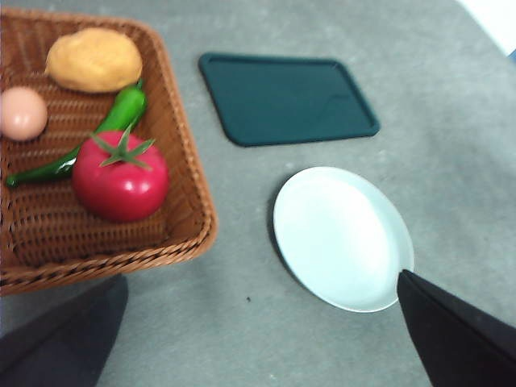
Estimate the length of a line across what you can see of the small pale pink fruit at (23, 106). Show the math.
Actual size ≈ 5.1 cm
Edge pixels: (23, 86), (23, 140)
Size in the image = 140 − 86 = 54 px
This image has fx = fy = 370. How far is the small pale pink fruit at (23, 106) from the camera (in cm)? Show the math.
Depth = focal length × actual size / size in the image = 370 × 5.1 / 54 = 34.9 cm
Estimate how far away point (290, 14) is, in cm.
67.7
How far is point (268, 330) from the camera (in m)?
0.365
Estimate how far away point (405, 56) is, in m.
0.753
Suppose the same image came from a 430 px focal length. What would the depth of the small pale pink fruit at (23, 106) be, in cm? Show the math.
Depth = focal length × actual size / size in the image = 430 × 5.1 / 54 = 40.6 cm
